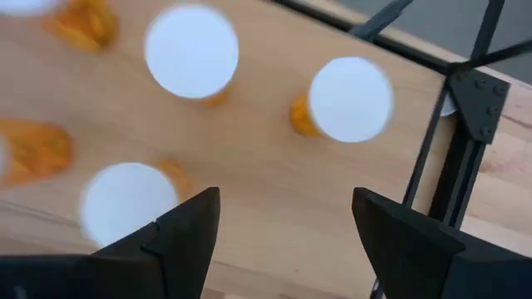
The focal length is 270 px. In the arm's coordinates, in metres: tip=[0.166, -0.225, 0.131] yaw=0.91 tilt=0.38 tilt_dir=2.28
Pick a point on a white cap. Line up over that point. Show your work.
White cap: pixel (191, 46)
Where the gripper would land: (268, 177)
Error right in the image ≈ -0.044 m
Error up in the image ≈ 0.070 m
Image right, in the arm's axes = (cos(yaw), sin(yaw)) = (cos(0.91), sin(0.91)) = (0.614, 0.790)
Image up, in the arm's axes = (-sin(yaw), cos(yaw)) = (-0.790, 0.614)
Move = error right × image right + error up × image up = -0.044 × (0.614, 0.790) + 0.070 × (-0.790, 0.614) = (-0.082, 0.008) m
Goal = tip + move = (0.166, -0.225) + (-0.082, 0.008) = (0.084, -0.217) m
Length of the move = √((-0.082)² + 0.008²) = 0.082 m
Lined up to begin with (within 0.02 m)? 0.082 ≥ 0.02, so no
